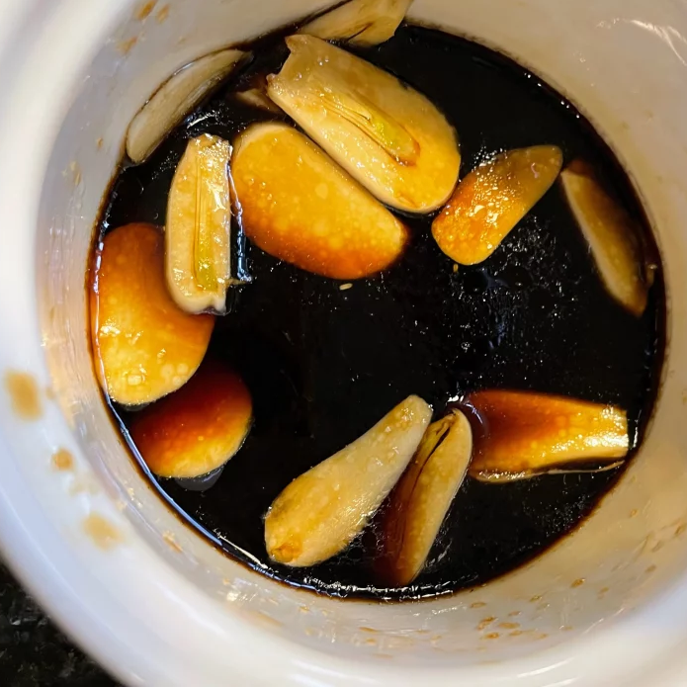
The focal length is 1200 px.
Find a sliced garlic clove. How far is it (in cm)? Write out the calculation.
Location: (368, 124)
Edge pixels: (287, 44), (451, 192)
Span in pixels = √((451 − 287)² + (192 − 44)²) = 221 px
Actual span ≈ 2.7 cm
Depth = focal length × actual span ÷ span in pixels = 1200 × 2.7 ÷ 221 = 14.7 cm
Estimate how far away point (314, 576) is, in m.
0.142
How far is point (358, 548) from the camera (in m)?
0.144
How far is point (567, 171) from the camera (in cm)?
15.4
